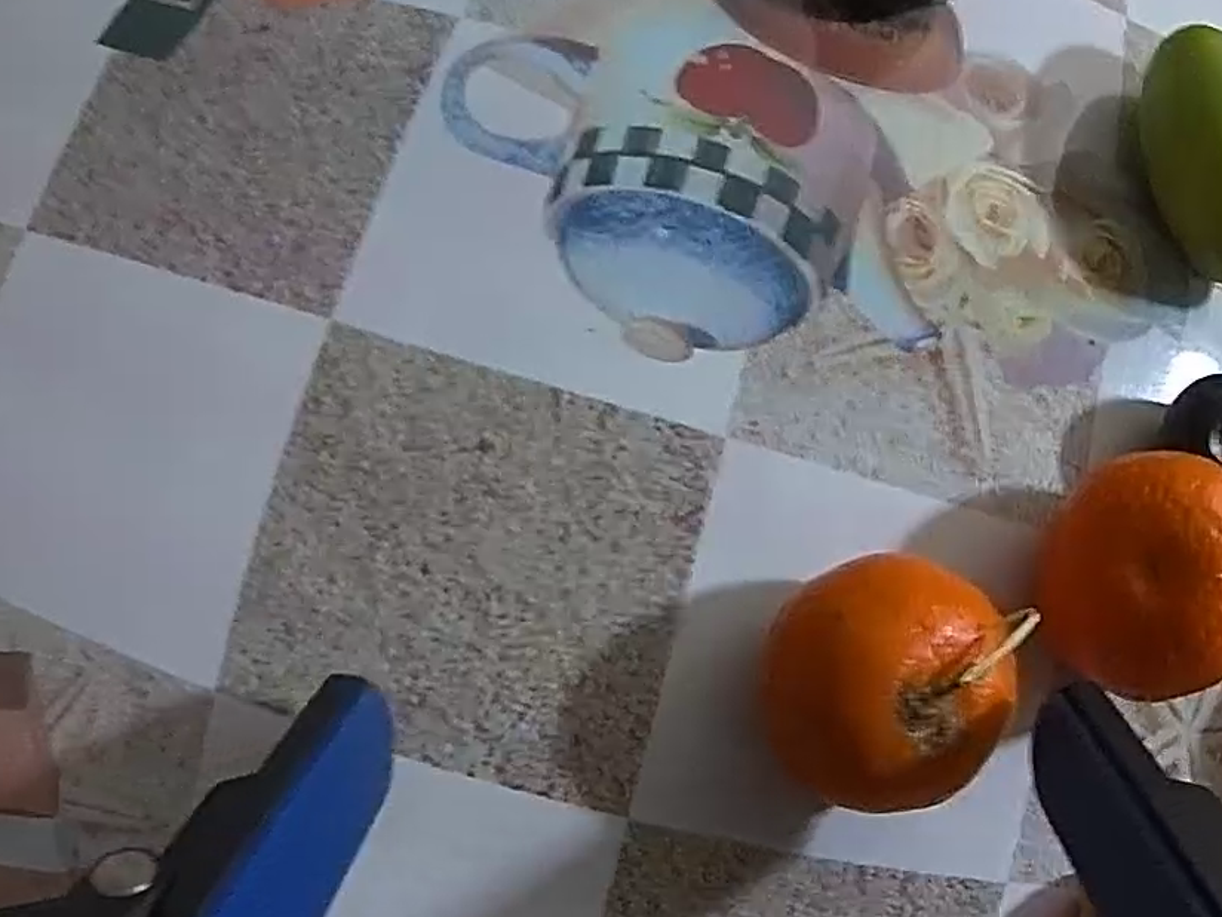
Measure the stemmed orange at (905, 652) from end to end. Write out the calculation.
True size ≈ 3.6 cm
Endpoints: (812, 792), (958, 573)
Apparent size = √((958 - 812)² + (792 - 573)²) = 263 px
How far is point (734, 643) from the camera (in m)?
0.139
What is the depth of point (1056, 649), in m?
0.135
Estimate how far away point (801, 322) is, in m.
0.151
